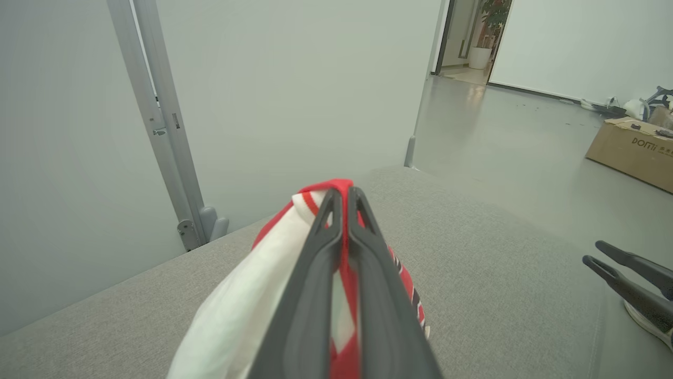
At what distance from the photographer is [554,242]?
0.498 metres

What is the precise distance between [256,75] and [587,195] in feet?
5.301

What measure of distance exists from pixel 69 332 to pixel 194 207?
16.24 inches

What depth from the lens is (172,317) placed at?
0.302 meters

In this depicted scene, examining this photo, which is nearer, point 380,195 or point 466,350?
point 466,350

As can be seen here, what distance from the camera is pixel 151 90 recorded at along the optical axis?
1.644ft

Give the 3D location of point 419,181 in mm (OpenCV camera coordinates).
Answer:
(209, -2, 645)

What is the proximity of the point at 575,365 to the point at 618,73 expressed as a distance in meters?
3.365

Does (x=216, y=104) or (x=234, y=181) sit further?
(x=234, y=181)

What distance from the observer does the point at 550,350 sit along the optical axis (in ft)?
1.024

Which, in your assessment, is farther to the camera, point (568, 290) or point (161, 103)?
point (161, 103)

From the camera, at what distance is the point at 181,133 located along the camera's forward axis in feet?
1.896

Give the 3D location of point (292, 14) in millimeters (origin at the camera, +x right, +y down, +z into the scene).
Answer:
(-107, -414, 626)

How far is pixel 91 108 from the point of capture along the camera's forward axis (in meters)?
0.446

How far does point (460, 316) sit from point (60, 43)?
0.734 metres

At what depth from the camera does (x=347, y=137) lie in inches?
37.62

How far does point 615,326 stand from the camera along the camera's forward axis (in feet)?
1.146

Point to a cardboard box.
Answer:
(630, 150)
